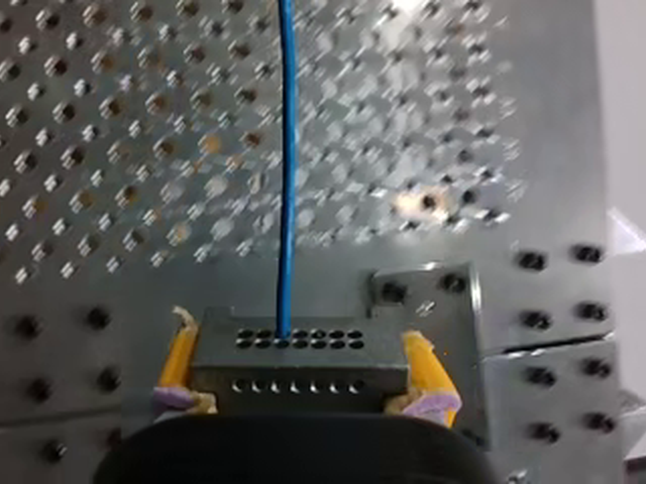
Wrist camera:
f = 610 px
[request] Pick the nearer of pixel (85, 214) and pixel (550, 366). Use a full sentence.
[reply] Looking at pixel (85, 214) and pixel (550, 366), what sits nearer the lens is pixel (85, 214).
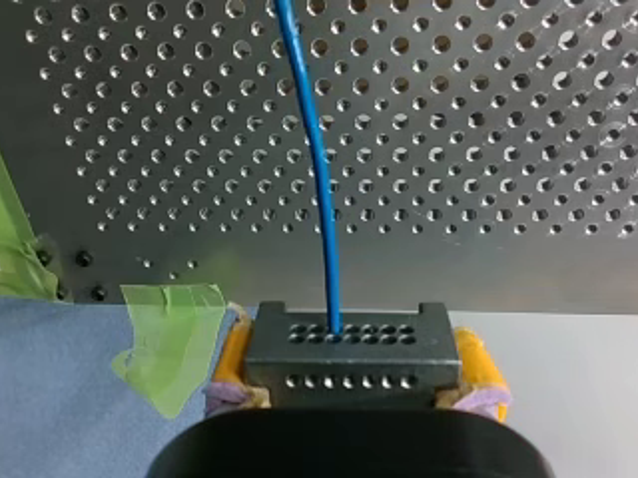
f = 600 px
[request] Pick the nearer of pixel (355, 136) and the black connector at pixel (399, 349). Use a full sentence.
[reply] Looking at pixel (355, 136) and the black connector at pixel (399, 349), what sits nearer the lens is the black connector at pixel (399, 349).
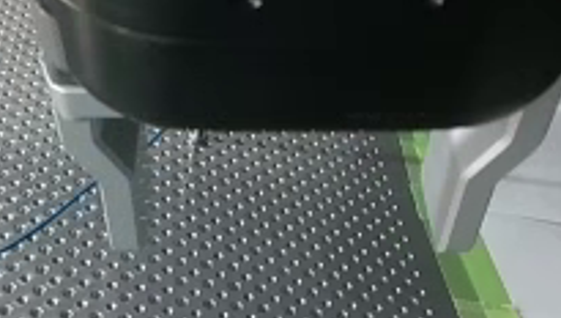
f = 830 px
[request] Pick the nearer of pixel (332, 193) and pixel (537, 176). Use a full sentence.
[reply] Looking at pixel (332, 193) and pixel (537, 176), what sits nearer the lens is pixel (332, 193).
